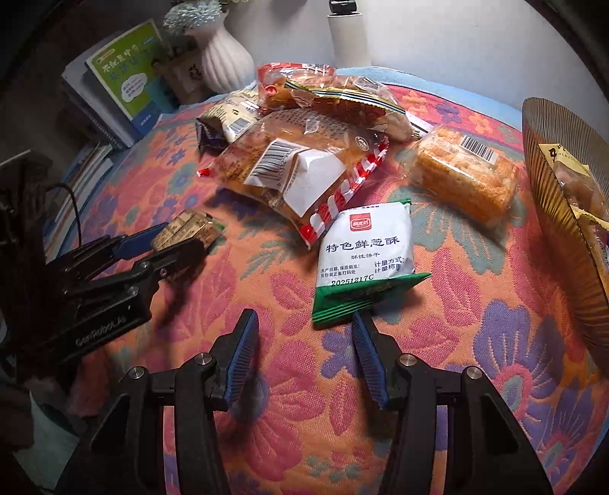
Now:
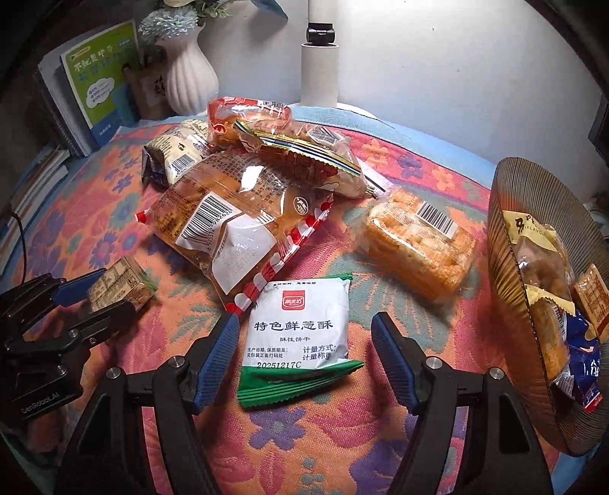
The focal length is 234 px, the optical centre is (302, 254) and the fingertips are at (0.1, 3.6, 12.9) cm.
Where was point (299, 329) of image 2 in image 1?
[368, 246]
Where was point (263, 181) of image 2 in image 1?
[325, 124]
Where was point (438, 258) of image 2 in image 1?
[485, 180]
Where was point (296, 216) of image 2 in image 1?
[359, 152]
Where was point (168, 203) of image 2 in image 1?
[233, 154]
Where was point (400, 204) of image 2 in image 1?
[444, 137]
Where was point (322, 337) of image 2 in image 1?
[391, 251]
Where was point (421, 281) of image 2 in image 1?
[473, 204]
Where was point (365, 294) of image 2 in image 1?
[424, 220]
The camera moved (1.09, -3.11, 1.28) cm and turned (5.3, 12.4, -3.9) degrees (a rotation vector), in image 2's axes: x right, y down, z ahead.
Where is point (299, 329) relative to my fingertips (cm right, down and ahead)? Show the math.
Same point in image 1: (368, 246)
Lens distortion: small
Corrected for the turn = (368, 246) rotated by (-5.3, -12.4, 3.9) degrees = (315, 270)
Disparity in y = 270 - 329 = -59 px
Pixels from centre = 270 - 254 = 16 px
Depth = (focal length * move down - pixels from centre * move ahead) / disparity = (234 * (-3.11) - 16 * 1.28) / (-59) = (-727.74 - 20.48) / (-59) = -748.22 / (-59) = 12.7 cm
Right of the camera = (x - centre x) * depth / focal length = (299 - 302) * 12.7 / 234 = -0.2 cm
Down from the camera = (y - centre y) * depth / focal length = (329 - 254) * 12.7 / 234 = 4.1 cm
Offset = (right, down, depth) - fingertips = (-0.2, 4.1, 12.7) - (0.1, 3.6, 12.9) = (-0.3, 0.5, -0.2) cm
Would the fingertips close on that exact spot? yes
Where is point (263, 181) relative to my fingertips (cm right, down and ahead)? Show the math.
Same point in image 1: (325, 124)
Lens distortion: too large to triangulate
Depth by eye: about 14.2 cm
Right of the camera: about -2.4 cm
Down from the camera: about -4.6 cm
Offset = (right, down, depth) - fingertips = (-2.4, -4.6, 14.2) - (0.1, 3.6, 12.9) = (-2.5, -8.2, 1.3) cm
Would the fingertips close on that exact spot? no
